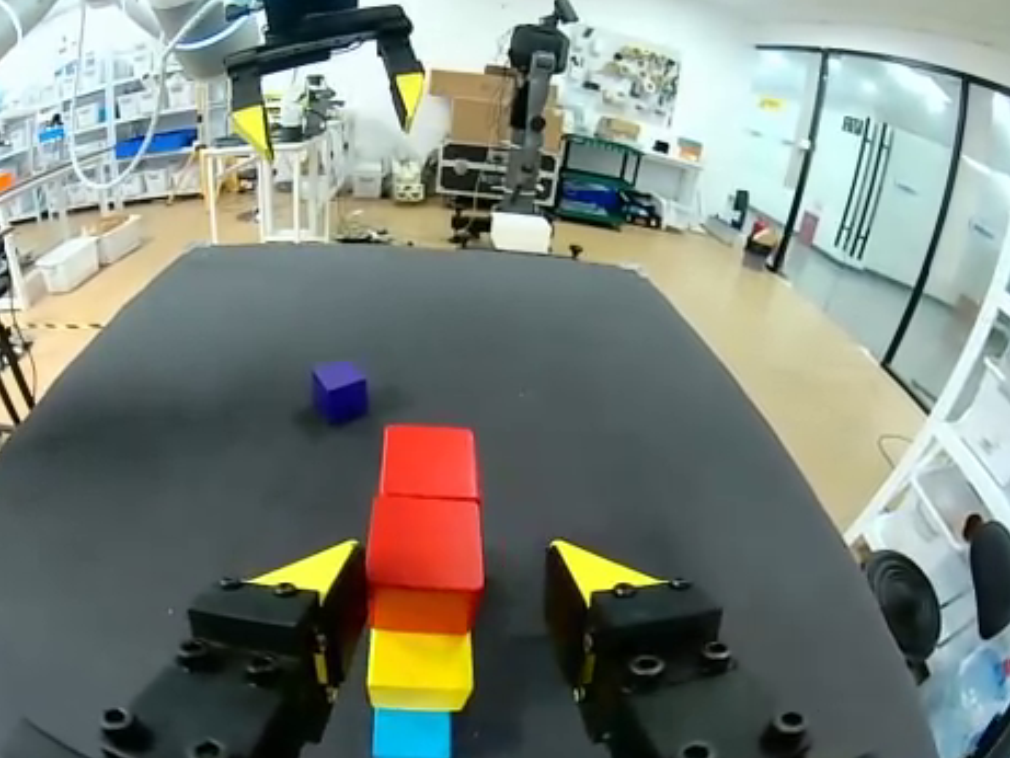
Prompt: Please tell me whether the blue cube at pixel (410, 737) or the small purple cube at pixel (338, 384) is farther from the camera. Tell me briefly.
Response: I think the small purple cube.

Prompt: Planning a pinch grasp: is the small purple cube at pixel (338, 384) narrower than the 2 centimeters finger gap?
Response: no

